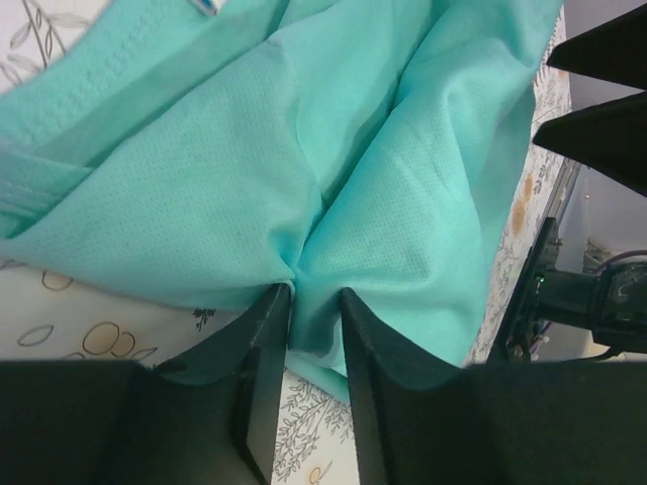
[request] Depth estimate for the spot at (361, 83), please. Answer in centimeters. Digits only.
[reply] 17.4
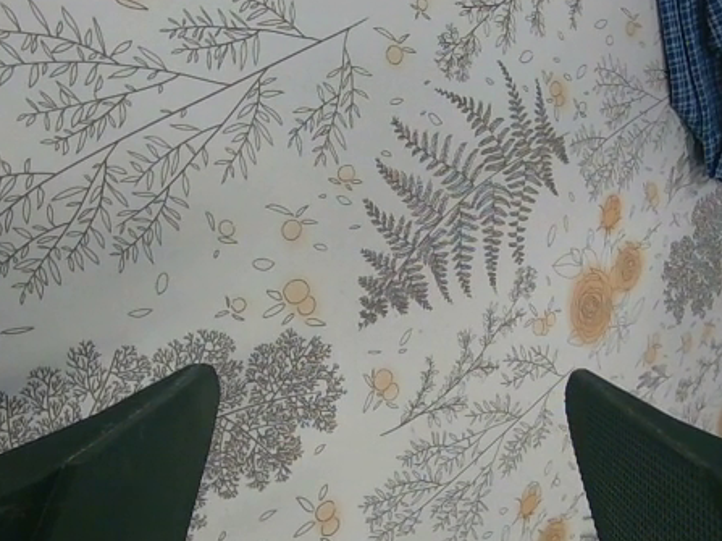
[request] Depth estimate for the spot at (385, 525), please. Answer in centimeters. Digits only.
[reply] 28.5
